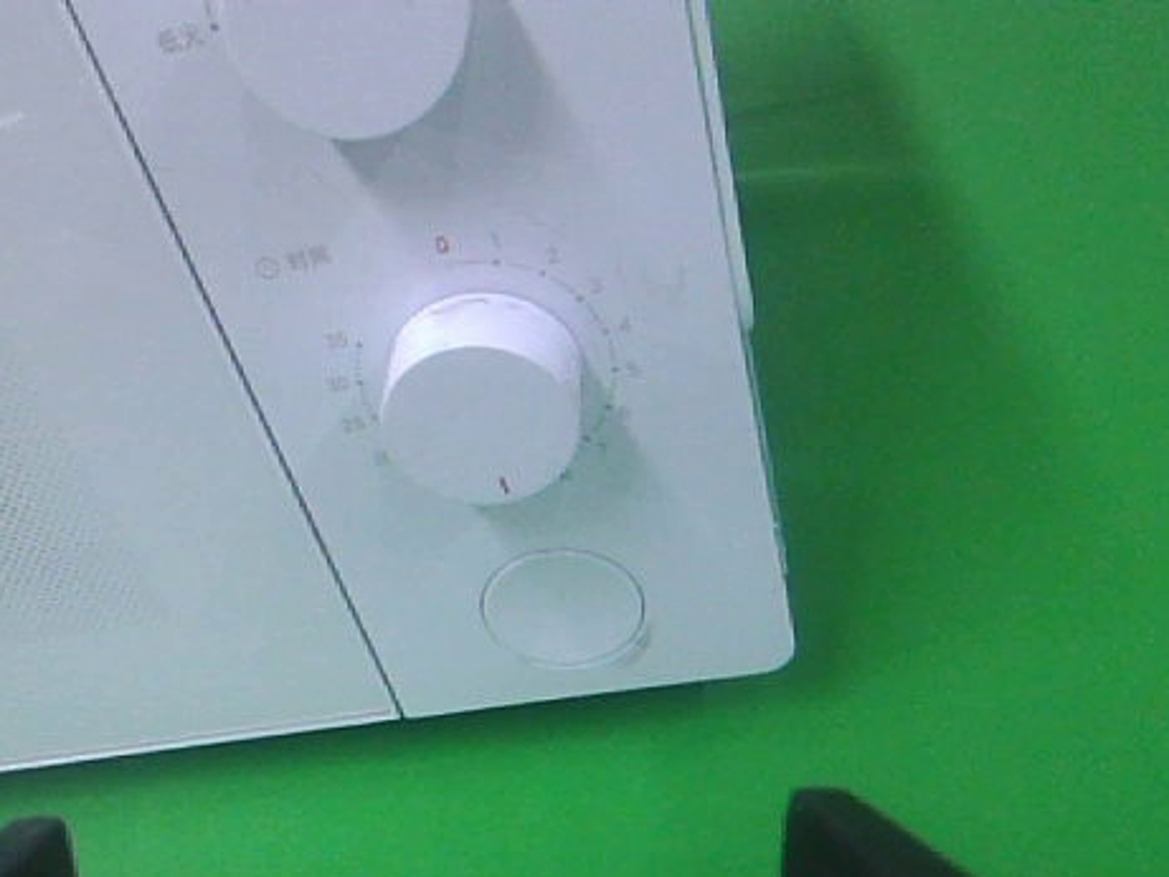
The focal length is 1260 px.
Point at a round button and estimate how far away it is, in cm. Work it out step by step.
Location: (564, 607)
Edges: (483, 609), (642, 609)
Apparent size = 642 - 483 = 159 px
True size ≈ 3.5 cm
Depth = focal length * true size / apparent size = 1260 * 3.5 / 159 = 27.7 cm
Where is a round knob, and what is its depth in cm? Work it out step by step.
Location: (485, 373)
Edges: (477, 503), (485, 295)
Apparent size = sqrt((485 - 477)^2 + (503 - 295)^2) = 208 px
True size ≈ 3.9 cm
Depth = focal length * true size / apparent size = 1260 * 3.9 / 208 = 23.6 cm
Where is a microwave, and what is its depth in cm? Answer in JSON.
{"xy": [102, 378], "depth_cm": 25.1}
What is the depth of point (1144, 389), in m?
0.34
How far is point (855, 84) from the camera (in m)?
0.52
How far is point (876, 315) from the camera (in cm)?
39.3
